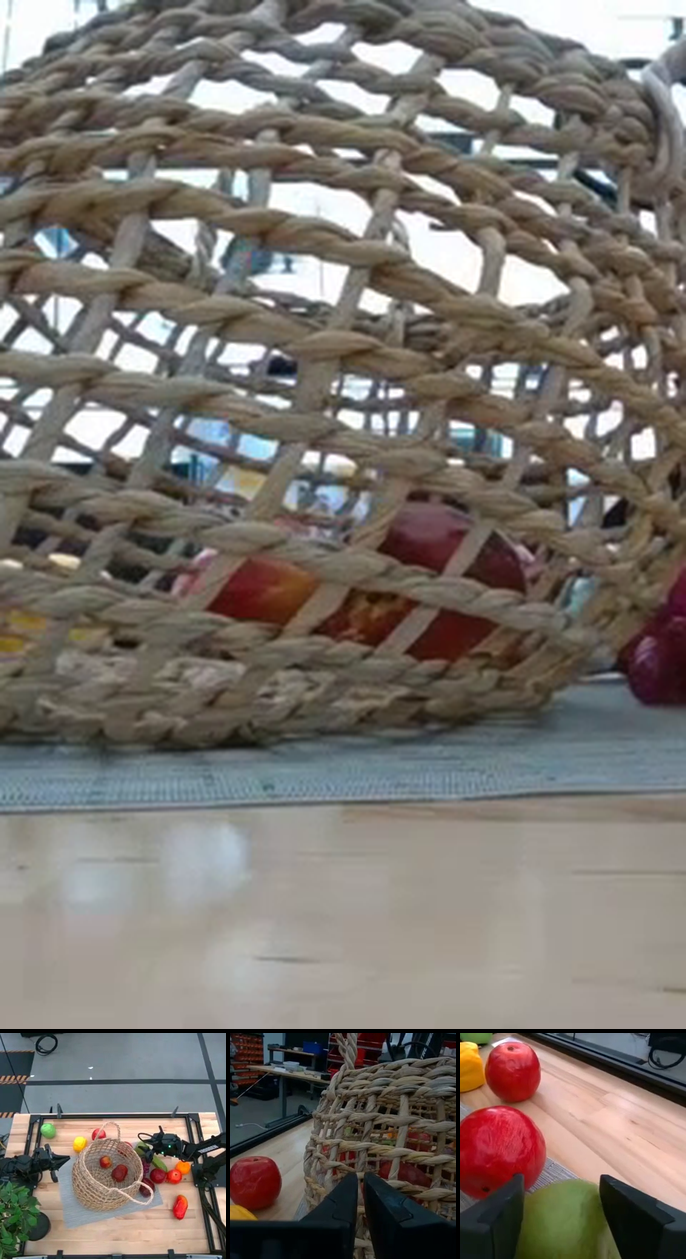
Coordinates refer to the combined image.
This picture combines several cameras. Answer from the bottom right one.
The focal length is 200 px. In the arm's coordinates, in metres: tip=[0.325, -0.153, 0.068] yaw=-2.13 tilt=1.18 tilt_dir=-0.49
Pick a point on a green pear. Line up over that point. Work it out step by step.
Green pear: at (562, 1217)
Going straight down, the gripper lands at: (565, 1184)
Offset right in the image ≈ -0.003 m
Offset up in the image ≈ -0.020 m
Image right, in the arm's axes = (cos(yaw), sin(yaw)) = (cos(-2.13), sin(-2.13)) = (-0.531, -0.848)
Image up, in the arm's axes = (-sin(yaw), cos(yaw)) = (0.848, -0.531)
Move = offset right · image right + offset up · image up = -0.003 · (-0.531, -0.848) + (-0.020) · (0.848, -0.531) = (-0.015, 0.013) m
Target = tip + move = (0.325, -0.153) + (-0.015, 0.013) = (0.310, -0.140) m
Length of the move = √((-0.015)² + 0.013²) = 0.01985 m
Already lined up (within 0.02 m)? 0.01985 < 0.02, so yes
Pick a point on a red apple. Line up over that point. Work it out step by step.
Red apple: at (496, 1151)
Going straight down, the gripper lands at: (565, 1184)
Offset right in the image ≈ -0.046 m
Offset up in the image ≈ 0.032 m
Image right, in the arm's axes = (cos(yaw), sin(yaw)) = (cos(-2.13), sin(-2.13)) = (-0.531, -0.848)
Image up, in the arm's axes = (-sin(yaw), cos(yaw)) = (0.848, -0.531)
Move = offset right · image right + offset up · image up = -0.046 · (-0.531, -0.848) + 0.032 · (0.848, -0.531) = (0.052, 0.022) m
Target = tip + move = (0.325, -0.153) + (0.052, 0.022) = (0.377, -0.131) m
Length of the move = √(0.052² + 0.022²) = 0.056 m
Already lined up (within 0.02 m)? 0.056 ≥ 0.02, so no
